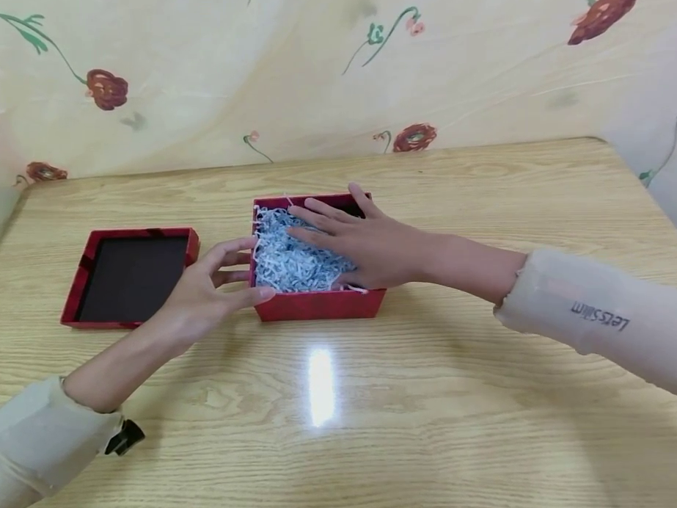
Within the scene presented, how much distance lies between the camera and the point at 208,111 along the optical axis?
0.477 metres

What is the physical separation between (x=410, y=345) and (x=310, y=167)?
0.354 meters

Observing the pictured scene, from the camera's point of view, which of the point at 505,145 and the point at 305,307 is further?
the point at 505,145

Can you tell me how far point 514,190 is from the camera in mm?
568

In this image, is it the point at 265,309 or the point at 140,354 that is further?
the point at 265,309

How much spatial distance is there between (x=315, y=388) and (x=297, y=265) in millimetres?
158

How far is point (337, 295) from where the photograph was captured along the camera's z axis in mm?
377

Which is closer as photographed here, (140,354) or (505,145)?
(140,354)

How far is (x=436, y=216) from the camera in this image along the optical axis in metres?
0.540

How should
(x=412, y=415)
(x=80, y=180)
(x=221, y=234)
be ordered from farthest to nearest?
(x=80, y=180), (x=221, y=234), (x=412, y=415)

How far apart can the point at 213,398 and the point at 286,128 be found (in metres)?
0.437

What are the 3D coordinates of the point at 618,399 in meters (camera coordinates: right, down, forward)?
(0.296, 0.173, 0.413)

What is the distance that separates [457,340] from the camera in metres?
0.443

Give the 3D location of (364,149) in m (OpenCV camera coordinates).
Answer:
(0.042, -0.196, 0.599)

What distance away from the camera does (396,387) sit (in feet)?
1.324

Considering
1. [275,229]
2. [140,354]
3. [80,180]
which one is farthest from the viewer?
[80,180]

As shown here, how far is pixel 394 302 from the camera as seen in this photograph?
463 mm

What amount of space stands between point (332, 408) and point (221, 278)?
0.675 feet

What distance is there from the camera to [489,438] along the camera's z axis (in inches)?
15.11

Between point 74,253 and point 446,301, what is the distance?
1.814ft

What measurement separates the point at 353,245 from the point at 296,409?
21.5 centimetres

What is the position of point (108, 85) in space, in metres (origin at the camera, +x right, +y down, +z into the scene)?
(-0.308, -0.252, 0.433)

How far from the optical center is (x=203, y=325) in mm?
297
